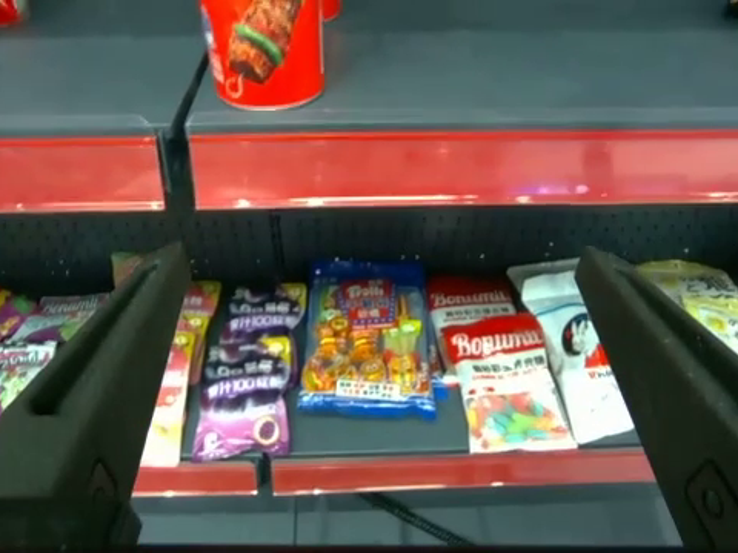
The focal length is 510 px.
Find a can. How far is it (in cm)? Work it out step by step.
Pixel: (262, 31)
Opposite edges: (209, 55), (322, 55)
Span in pixels = 322 - 209 = 113 px
Actual span ~ 6.2 cm
Distance from the camera = focal length * actual span / span in pixels = 510 * 6.2 / 113 = 28.0 cm
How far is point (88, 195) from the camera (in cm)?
28.8
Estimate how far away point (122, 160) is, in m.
0.281
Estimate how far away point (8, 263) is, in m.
0.734
